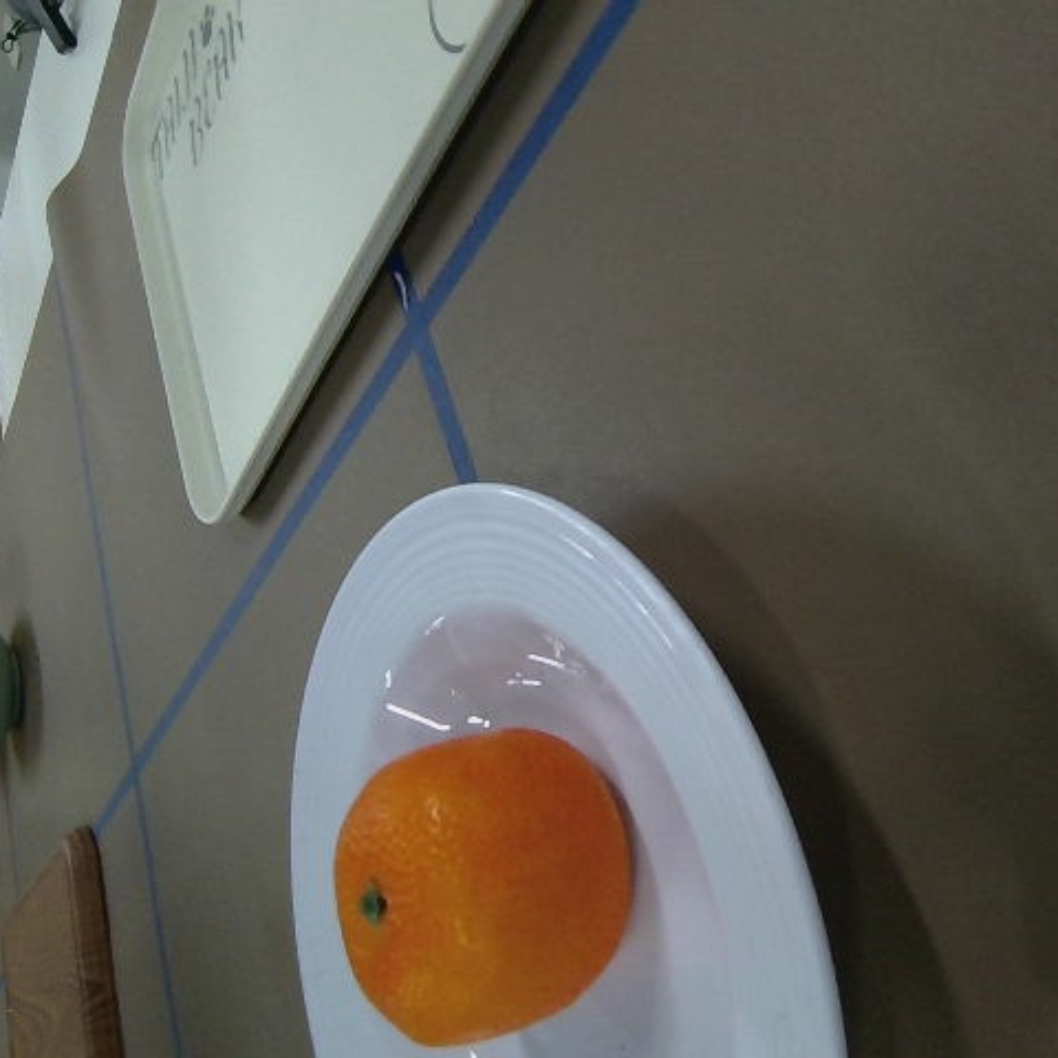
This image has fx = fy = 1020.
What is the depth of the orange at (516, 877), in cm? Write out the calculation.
Real span ≈ 6.8 cm
Edge pixels: (340, 921), (629, 849)
Span in pixels = sqrt((629 - 340)^2 + (921 - 849)^2) = 298 px
Depth = focal length * real span / span in pixels = 1020 * 6.8 / 298 = 23.3 cm
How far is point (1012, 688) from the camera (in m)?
0.179
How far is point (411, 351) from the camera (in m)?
0.340
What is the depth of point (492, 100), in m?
0.301
